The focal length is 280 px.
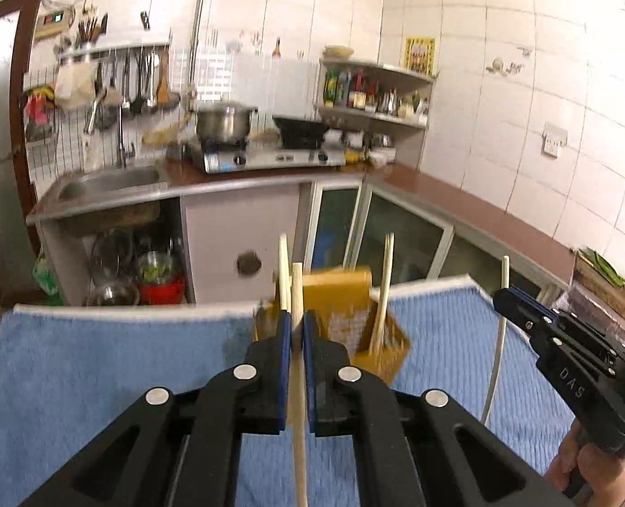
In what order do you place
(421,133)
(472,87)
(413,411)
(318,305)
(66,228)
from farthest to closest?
1. (421,133)
2. (472,87)
3. (66,228)
4. (318,305)
5. (413,411)

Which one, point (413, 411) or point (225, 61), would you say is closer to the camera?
point (413, 411)

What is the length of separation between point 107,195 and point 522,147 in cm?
194.4

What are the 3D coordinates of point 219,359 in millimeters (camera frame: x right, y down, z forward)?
(-130, 150, 361)

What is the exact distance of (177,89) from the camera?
113.8cm

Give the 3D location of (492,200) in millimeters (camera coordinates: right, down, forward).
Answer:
(1054, -303, 1370)

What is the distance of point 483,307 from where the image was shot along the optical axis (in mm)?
543

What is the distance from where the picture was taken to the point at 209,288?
4.169 ft

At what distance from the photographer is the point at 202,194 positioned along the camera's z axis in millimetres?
1005

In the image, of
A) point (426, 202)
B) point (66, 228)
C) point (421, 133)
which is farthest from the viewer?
point (421, 133)

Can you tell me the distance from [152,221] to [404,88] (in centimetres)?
171.3

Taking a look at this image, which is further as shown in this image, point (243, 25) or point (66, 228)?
point (243, 25)

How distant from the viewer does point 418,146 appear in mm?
1697

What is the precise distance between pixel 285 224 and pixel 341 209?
0.306 meters

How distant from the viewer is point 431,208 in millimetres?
1123

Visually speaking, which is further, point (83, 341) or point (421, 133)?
point (421, 133)

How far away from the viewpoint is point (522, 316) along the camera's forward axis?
0.147 meters

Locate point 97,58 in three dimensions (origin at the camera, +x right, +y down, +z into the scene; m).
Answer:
(-0.978, -0.911, 0.766)

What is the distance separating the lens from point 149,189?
0.857 metres

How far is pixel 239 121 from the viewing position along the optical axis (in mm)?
1088

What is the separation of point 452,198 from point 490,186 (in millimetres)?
351

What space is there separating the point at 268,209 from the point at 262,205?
1.67 inches

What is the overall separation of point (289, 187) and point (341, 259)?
1.953 ft
